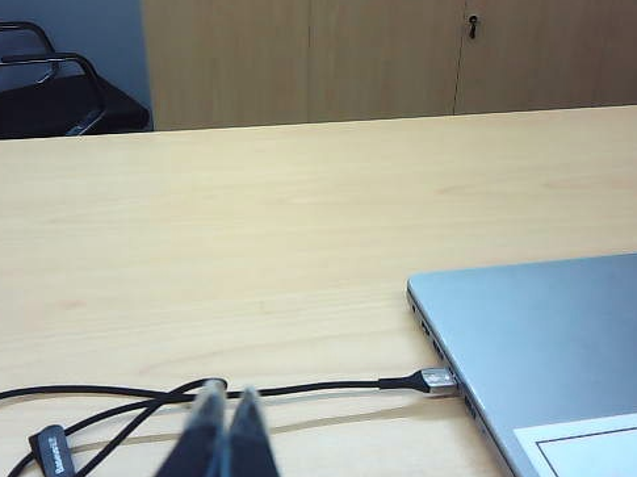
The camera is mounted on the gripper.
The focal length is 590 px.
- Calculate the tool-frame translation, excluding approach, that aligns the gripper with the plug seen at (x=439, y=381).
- 8.9 centimeters right / 17.1 centimeters down
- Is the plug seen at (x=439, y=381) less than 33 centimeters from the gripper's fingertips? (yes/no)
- yes
